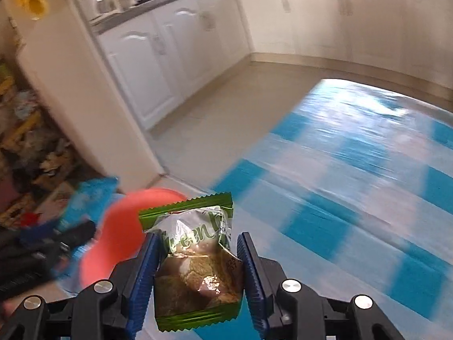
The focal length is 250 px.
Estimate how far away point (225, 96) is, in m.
1.592
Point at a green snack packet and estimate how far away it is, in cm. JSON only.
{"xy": [198, 289], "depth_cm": 9.7}
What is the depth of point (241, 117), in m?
1.378
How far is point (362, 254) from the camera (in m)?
0.167
